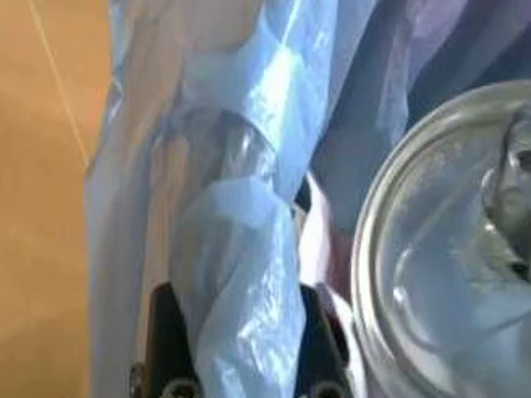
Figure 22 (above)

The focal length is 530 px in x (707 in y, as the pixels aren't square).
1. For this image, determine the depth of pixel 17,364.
46.5cm.
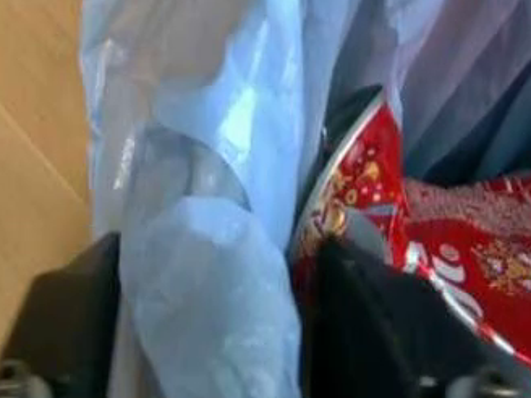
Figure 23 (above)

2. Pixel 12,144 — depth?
35.9cm.
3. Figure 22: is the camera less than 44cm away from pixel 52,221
Nope.
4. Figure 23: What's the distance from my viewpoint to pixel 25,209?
34.6cm.
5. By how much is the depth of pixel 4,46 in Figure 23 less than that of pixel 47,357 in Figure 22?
9.6cm.
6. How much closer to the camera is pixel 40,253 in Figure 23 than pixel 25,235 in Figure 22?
19.8cm.
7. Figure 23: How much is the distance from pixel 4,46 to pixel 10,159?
7.2cm.
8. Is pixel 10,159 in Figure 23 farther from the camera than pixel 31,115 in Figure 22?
Nope.
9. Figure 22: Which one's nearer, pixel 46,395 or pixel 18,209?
Pixel 46,395.
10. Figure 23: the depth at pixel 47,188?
35.3cm.
